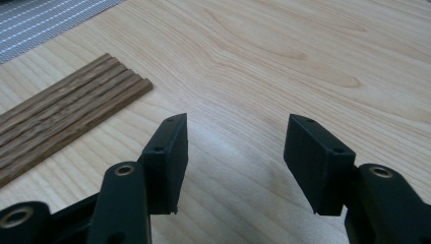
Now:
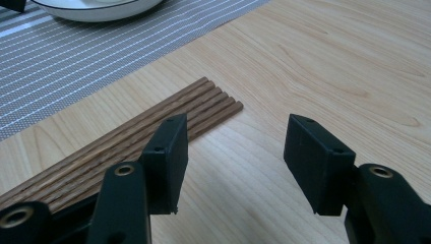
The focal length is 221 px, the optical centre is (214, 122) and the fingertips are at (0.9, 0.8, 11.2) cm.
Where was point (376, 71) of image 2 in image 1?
[315, 29]
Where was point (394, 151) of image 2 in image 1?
[332, 119]
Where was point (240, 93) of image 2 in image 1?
[152, 68]
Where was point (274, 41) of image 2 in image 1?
[201, 5]
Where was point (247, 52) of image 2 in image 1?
[167, 20]
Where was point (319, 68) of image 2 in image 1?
[251, 31]
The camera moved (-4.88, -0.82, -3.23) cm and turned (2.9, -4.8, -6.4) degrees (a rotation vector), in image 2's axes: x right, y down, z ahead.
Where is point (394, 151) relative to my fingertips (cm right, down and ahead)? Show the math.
In image 1: (332, 119)
Lens distortion: small
With the camera's turn undone = (332, 119) rotated by (-2.9, 4.8, 6.4) degrees = (356, 145)
Shift in x = 356 - 394 = -38 px
Pixels from centre = 356 - 214 = 142 px
Depth = (focal length * move right - pixels from centre * move ahead) / shift = (221 * (-4.88) - 142 * (-3.23)) / (-38) = (-1078.48 - (-458.66)) / (-38) = -619.82 / (-38) = 16.3 cm
Right of the camera = (x - centre x) * depth / focal length = (394 - 214) * 16.3 / 221 = 13.3 cm
Down from the camera = (y - centre y) * depth / focal length = (151 - 122) * 16.3 / 221 = 2.1 cm
From the fingertips = (right, down, depth) - fingertips = (13.3, 2.1, 16.3) - (0.9, 0.8, 11.2) = (12.4, 1.3, 5.1) cm
Would closing now pinch that exact spot? no
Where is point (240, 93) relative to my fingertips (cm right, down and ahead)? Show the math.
In image 1: (152, 68)
Lens distortion: small
With the camera's turn undone = (152, 68) rotated by (-2.9, 4.8, 6.4) degrees = (178, 75)
Shift in x = 178 - 240 = -62 px
Pixels from centre = 178 - 214 = -36 px
Depth = (focal length * move right - pixels from centre * move ahead) / shift = (221 * (-4.88) - (-36) * (-3.23)) / (-62) = (-1078.48 - 116.28) / (-62) = -1194.76 / (-62) = 19.3 cm
Right of the camera = (x - centre x) * depth / focal length = (240 - 214) * 19.3 / 221 = 2.3 cm
Down from the camera = (y - centre y) * depth / focal length = (93 - 122) * 19.3 / 221 = -2.5 cm
From the fingertips = (right, down, depth) - fingertips = (2.3, -2.5, 19.3) - (0.9, 0.8, 11.2) = (1.4, -3.3, 8.1) cm
Would closing now pinch that exact spot? no
